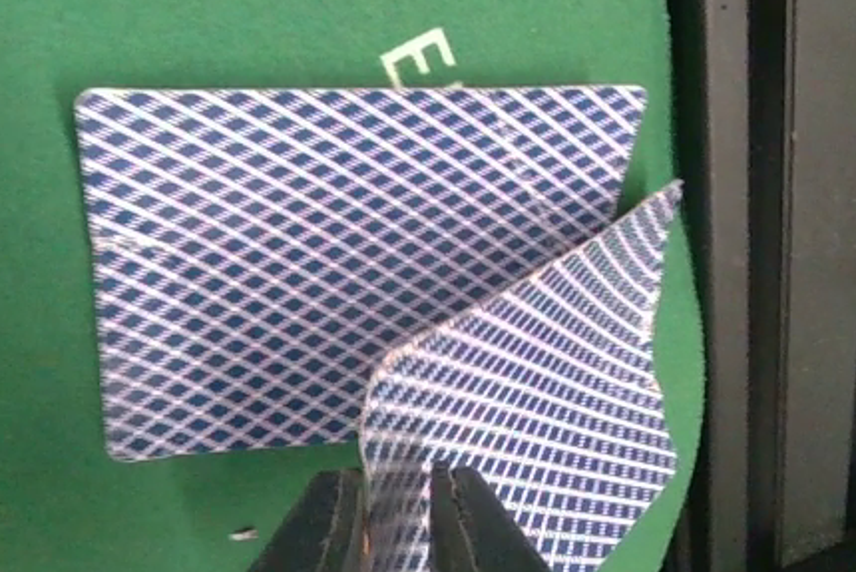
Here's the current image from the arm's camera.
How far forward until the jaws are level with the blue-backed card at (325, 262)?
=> ~1.5 inches
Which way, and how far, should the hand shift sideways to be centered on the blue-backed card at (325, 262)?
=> left 0.5 inches
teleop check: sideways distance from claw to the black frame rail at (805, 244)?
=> right 3.3 inches
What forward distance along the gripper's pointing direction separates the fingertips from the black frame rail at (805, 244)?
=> ~2.9 inches
